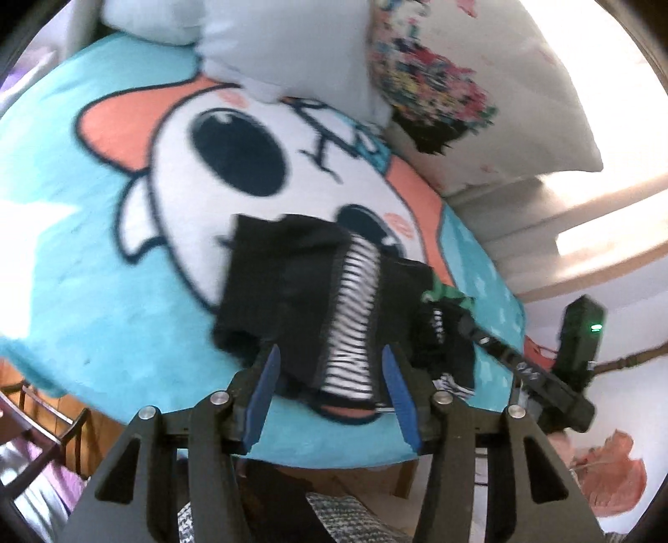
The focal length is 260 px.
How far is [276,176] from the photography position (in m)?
0.209

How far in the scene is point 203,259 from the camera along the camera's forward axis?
15.5cm

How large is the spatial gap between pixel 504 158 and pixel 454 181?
10.3cm

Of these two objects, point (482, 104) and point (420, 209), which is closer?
point (482, 104)

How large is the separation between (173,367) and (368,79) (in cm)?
34.6

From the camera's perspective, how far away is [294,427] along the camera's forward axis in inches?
6.48

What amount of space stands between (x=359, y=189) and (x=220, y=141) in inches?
6.13

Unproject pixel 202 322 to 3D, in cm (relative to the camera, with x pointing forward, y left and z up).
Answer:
(14.6, 8.2, -2.7)

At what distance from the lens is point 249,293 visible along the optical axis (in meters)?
0.155

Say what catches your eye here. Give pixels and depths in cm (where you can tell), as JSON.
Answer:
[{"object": "dark wooden chair", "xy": [38, 422]}, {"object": "turquoise cartoon blanket", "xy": [84, 293]}, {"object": "white floral cushion", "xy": [480, 84], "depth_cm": 17.4}]

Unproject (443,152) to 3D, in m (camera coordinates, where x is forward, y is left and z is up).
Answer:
(0.292, -0.150, 0.172)

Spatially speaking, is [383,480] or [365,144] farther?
[383,480]

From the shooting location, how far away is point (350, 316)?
7.28 inches

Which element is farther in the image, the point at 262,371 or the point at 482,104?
the point at 482,104

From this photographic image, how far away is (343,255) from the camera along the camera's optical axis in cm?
18.6

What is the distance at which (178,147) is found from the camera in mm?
155

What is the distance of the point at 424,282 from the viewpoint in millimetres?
268

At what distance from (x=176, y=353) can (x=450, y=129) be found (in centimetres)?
35.0
